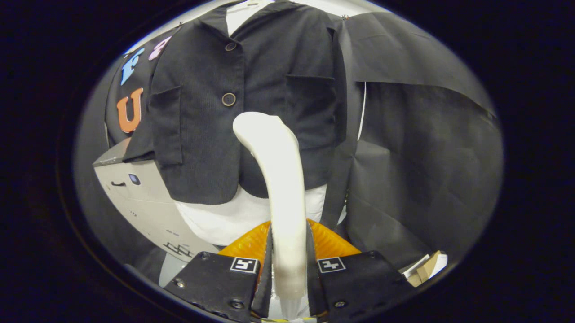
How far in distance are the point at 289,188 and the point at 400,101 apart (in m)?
0.601

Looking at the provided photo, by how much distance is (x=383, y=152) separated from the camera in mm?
566

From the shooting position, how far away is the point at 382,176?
1.933 feet

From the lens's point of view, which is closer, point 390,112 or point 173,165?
point 173,165

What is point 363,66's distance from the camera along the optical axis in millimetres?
446

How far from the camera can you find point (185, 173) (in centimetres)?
16.9

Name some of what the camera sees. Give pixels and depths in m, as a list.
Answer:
- dark jacket (206, 128): 0.158 m
- steamer (280, 189): 0.116 m
- white form (224, 219): 0.229 m

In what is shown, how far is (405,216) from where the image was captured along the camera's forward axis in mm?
438

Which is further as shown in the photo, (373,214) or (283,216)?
(373,214)

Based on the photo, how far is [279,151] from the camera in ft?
0.406

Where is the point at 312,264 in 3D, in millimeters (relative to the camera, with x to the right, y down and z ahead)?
(13, 70, 65)

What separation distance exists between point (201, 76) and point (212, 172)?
0.155 meters

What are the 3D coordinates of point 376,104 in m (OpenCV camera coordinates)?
(0.402, -0.323, 0.545)

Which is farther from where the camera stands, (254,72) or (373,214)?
(373,214)

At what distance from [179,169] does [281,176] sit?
16.3 centimetres

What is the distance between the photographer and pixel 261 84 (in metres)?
0.164

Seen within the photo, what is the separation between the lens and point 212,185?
182 millimetres

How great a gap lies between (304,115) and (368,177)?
2.065 ft
